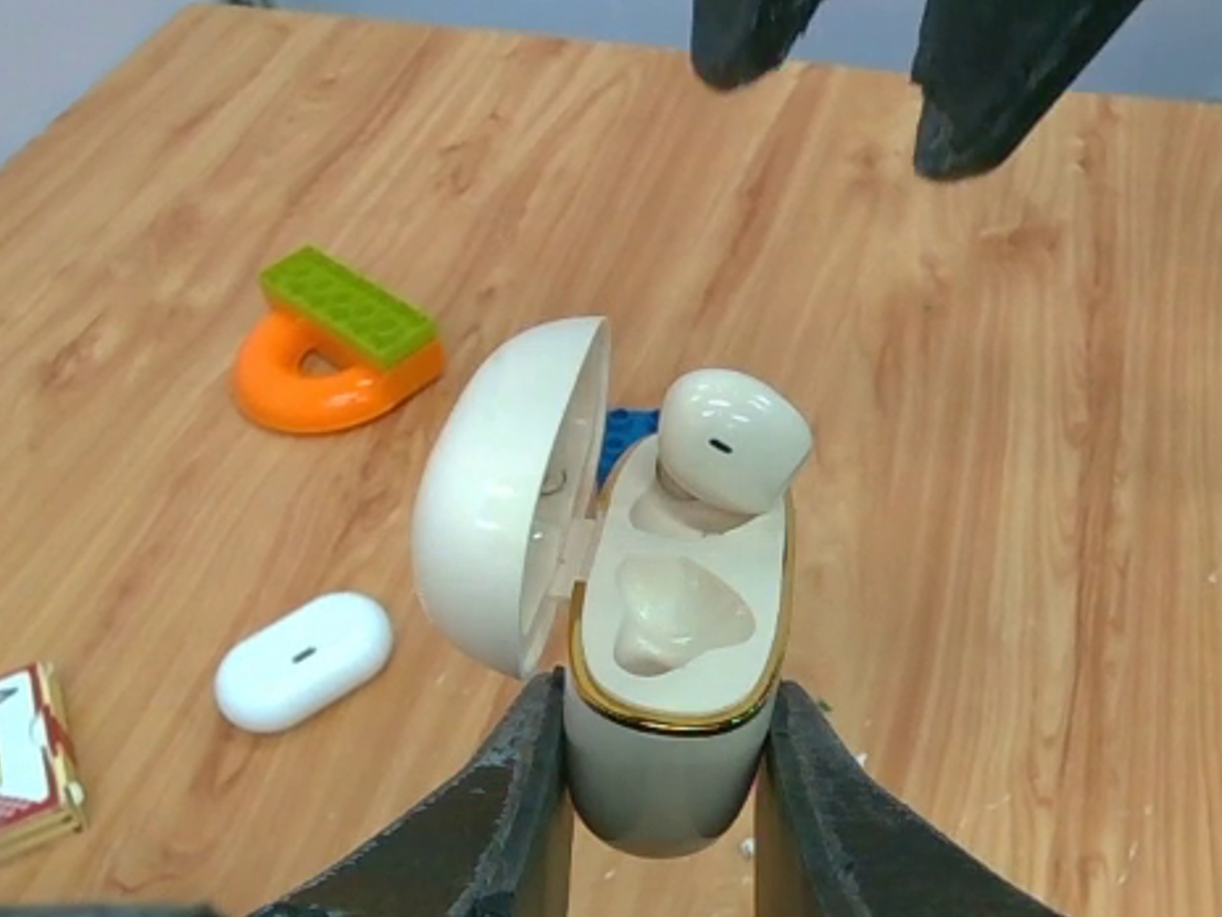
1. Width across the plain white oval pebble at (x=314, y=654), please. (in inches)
1.4in
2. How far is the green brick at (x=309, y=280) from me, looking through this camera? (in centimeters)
53.9cm
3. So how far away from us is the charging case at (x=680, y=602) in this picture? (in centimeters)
12.0cm
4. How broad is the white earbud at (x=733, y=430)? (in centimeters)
1.6cm
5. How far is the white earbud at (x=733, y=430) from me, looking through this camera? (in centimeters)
12.6cm
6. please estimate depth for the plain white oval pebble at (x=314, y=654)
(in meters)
0.415m
